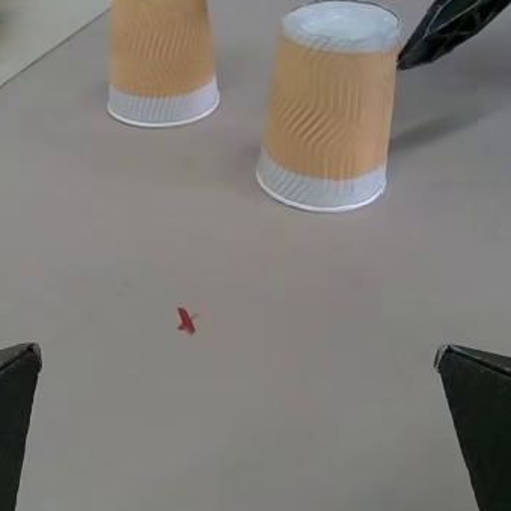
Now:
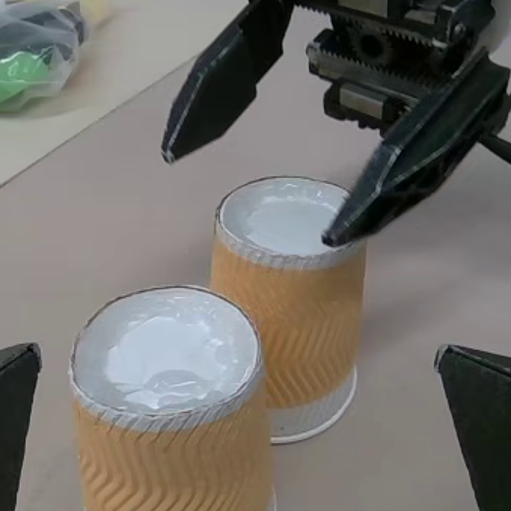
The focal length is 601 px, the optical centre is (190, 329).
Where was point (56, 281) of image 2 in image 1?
out of view
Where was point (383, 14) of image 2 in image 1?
out of view
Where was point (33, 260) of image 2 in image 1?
out of view
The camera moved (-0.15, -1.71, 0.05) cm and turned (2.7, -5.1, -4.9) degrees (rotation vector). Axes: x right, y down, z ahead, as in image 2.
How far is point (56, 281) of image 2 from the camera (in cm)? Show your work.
In image 1: out of view, so can't triangulate
Depth ≈ 31.1 cm
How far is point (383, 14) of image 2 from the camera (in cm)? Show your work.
In image 1: out of view, so can't triangulate
Depth ≈ 18.3 cm
